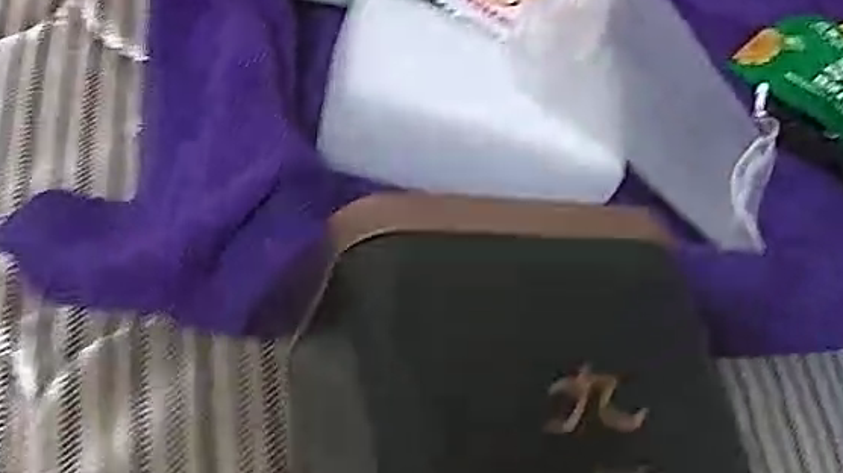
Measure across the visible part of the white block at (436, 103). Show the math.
True span ≈ 8.4 cm
Edge pixels: (329, 68), (625, 167)
Apparent span = sqrt((625 - 329)^2 + (167 - 68)^2) = 312 px
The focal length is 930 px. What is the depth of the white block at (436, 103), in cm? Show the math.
Distance = focal length * true span / apparent span = 930 * 8.4 / 312 = 25.0 cm
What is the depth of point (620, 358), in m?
0.17
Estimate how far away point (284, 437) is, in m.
0.21
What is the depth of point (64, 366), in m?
0.21
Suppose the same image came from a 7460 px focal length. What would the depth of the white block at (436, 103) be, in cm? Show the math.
Distance = focal length * true span / apparent span = 7460 * 8.4 / 312 = 200.8 cm
